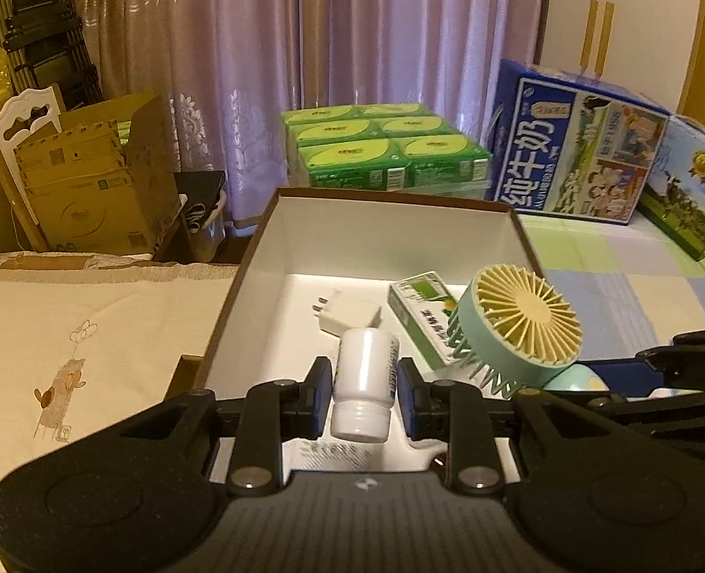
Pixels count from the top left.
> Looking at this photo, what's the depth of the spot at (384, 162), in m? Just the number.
0.466
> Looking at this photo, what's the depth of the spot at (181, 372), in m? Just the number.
0.523
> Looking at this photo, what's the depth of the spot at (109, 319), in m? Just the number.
0.745
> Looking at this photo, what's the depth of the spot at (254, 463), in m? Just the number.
0.066
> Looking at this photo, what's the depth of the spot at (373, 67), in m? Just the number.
1.291
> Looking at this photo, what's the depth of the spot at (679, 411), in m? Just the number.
0.082
